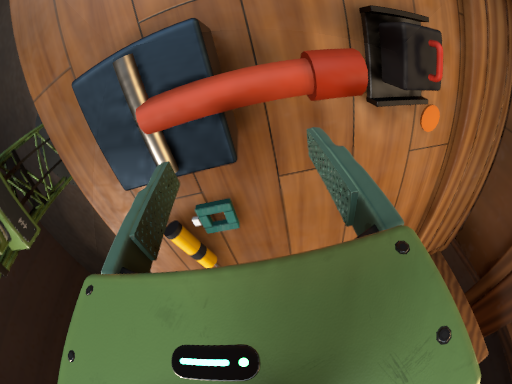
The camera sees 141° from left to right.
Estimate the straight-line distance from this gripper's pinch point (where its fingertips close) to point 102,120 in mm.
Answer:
143

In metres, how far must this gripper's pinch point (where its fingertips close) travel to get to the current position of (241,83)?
0.055

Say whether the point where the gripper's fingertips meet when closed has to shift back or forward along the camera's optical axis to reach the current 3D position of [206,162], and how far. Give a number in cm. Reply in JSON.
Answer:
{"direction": "forward", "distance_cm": 5.0}

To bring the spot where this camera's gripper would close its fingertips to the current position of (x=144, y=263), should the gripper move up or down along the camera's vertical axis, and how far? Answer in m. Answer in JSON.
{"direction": "down", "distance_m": 0.062}

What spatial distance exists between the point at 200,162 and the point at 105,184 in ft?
0.740

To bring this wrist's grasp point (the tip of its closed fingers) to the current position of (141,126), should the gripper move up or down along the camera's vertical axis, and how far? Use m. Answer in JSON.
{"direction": "up", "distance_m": 0.030}

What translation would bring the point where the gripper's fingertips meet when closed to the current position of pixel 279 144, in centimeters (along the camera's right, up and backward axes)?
(4.4, 3.9, -13.1)

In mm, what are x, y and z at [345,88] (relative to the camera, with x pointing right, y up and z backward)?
(70, 81, -138)

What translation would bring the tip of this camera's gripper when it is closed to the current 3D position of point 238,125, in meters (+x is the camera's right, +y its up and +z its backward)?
(-0.010, 0.060, -0.110)

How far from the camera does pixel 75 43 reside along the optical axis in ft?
0.482

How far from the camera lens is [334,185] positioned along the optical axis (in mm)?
99

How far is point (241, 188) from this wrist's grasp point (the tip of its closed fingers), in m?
0.174

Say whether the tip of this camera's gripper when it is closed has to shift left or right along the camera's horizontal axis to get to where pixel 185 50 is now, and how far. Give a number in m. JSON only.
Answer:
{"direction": "left", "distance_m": 0.043}

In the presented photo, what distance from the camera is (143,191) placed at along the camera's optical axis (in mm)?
112

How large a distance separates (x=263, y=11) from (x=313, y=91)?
0.413 feet

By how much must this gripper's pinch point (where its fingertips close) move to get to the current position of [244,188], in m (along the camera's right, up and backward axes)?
(-0.005, -0.020, -0.173)

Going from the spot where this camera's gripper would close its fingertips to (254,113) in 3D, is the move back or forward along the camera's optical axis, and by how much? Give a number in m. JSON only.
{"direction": "forward", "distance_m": 0.102}

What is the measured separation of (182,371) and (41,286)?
2507 mm

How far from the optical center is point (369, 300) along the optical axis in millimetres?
34

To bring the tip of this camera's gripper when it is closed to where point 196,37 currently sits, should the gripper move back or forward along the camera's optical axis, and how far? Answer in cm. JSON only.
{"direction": "back", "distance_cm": 2.0}
